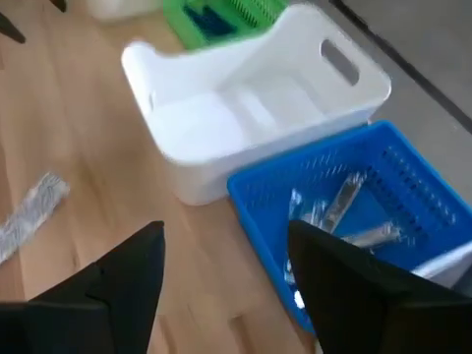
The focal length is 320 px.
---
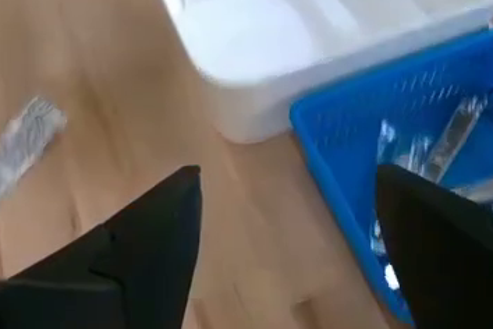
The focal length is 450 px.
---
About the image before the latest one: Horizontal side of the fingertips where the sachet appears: left
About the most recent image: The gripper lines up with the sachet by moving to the left.
